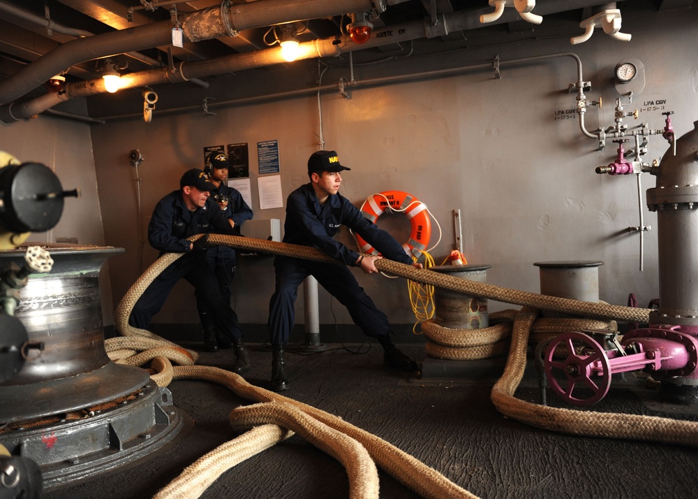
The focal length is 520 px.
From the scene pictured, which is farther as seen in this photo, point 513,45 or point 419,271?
point 513,45

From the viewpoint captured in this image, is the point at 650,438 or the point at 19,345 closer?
the point at 19,345

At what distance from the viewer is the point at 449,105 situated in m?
4.45

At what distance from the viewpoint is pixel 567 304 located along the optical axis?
9.64 ft

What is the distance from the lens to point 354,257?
130 inches

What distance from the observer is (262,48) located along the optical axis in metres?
4.65

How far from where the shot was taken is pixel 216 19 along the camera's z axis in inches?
137

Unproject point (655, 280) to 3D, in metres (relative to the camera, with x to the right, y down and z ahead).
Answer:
(2.39, 0.24, 4.05)

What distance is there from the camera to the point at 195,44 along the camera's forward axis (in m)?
4.63

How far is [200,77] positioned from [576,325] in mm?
4043

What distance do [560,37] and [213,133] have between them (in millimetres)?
3237

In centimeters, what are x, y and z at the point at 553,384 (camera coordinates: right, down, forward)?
(91, 60, 232)

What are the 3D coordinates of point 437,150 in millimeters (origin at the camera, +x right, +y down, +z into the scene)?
(764, -855, 4492)

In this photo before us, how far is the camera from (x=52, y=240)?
5117mm

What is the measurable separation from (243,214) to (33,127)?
223 centimetres

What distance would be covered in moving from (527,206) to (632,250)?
86 cm

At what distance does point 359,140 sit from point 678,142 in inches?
106

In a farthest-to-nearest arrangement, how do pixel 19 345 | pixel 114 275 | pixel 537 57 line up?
pixel 114 275, pixel 537 57, pixel 19 345

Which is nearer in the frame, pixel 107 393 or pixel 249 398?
pixel 107 393

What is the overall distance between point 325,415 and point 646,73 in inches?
141

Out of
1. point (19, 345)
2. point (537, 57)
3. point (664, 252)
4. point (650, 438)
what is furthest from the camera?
point (537, 57)

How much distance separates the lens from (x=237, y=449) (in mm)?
2061

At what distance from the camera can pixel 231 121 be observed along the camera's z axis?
5.09m
